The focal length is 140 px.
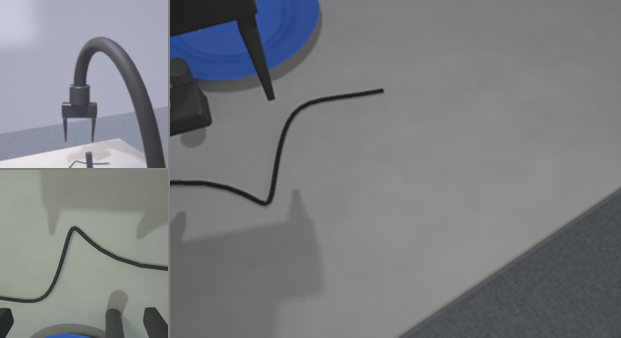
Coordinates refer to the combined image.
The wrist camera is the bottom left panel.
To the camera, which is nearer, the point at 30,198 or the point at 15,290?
the point at 30,198

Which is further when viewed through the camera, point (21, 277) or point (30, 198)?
point (21, 277)

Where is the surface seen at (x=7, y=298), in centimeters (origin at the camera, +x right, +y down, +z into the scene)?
(-10.9, 6.3, 20.9)

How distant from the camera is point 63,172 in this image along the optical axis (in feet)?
0.513

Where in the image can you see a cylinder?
(114, 324)

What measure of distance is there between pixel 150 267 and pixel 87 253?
0.250 ft

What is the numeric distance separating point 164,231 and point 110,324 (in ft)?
0.402

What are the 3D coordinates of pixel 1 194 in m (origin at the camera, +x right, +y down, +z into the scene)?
(-0.098, -0.071, 0.173)

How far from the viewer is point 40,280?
0.646 ft

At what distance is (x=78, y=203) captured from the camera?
0.532ft

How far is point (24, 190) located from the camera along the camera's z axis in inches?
6.61

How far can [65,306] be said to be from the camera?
0.664ft

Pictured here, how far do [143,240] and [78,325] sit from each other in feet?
0.486

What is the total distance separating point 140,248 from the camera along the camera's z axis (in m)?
0.165

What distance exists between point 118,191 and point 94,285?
11.6 cm

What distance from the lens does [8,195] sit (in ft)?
0.566

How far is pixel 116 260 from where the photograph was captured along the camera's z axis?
0.569 ft
